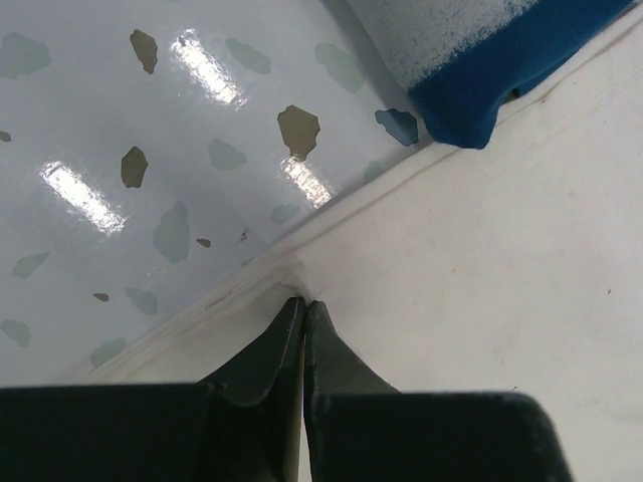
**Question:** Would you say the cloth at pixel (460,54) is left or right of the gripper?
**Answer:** right

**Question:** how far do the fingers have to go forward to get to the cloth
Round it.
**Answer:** roughly 3 cm

